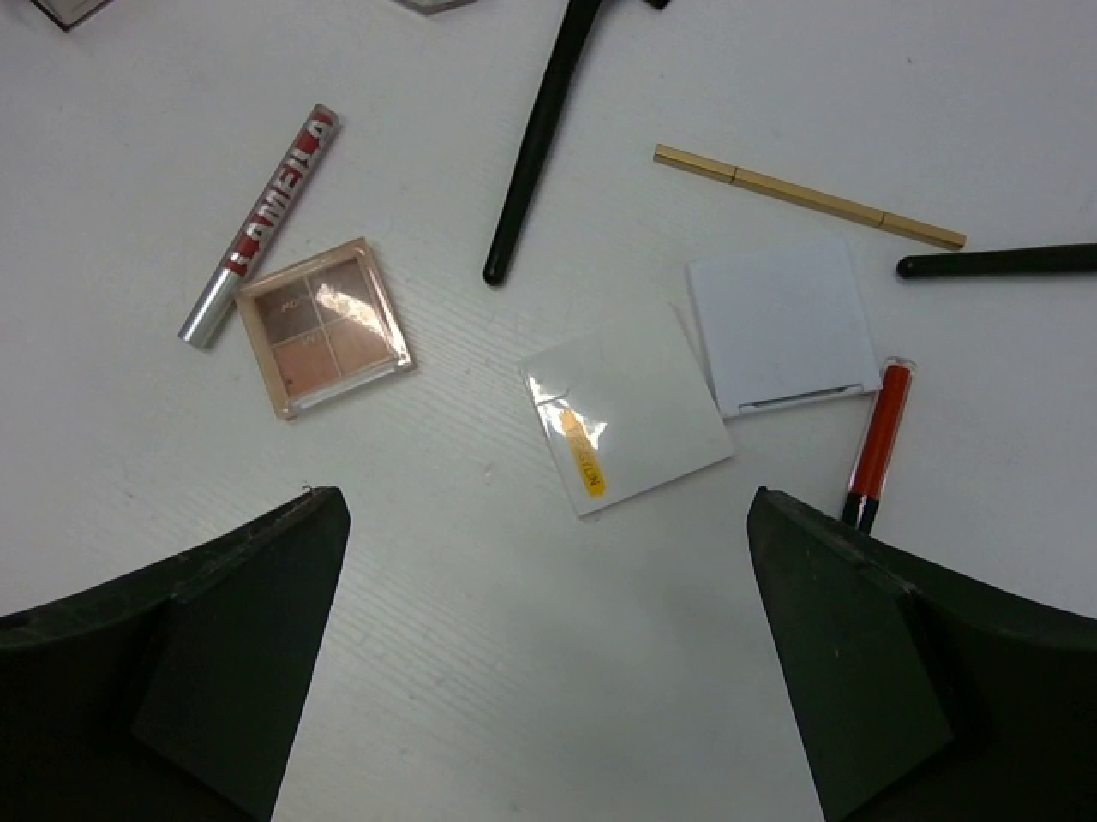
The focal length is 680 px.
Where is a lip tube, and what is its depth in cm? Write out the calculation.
Pixel: (261, 225)
Edge pixels: (189, 345), (331, 110)
Size in pixels = sqrt((331 - 189)^2 + (345 - 110)^2) = 275 px
Real size: about 13.3 cm
Depth = focal length * real size / size in pixels = 680 * 13.3 / 275 = 32.9 cm
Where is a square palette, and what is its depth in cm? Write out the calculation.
Pixel: (323, 326)
Edge pixels: (256, 355), (391, 301)
Size in pixels = sqrt((391 - 256)^2 + (355 - 301)^2) = 145 px
Real size: about 6.8 cm
Depth = focal length * real size / size in pixels = 680 * 6.8 / 145 = 31.9 cm
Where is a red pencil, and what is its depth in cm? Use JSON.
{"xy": [876, 442], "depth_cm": 29.8}
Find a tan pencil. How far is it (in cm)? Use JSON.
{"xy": [806, 196], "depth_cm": 32.0}
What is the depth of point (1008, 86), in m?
0.329
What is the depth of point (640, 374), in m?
0.305
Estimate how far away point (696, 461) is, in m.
0.298
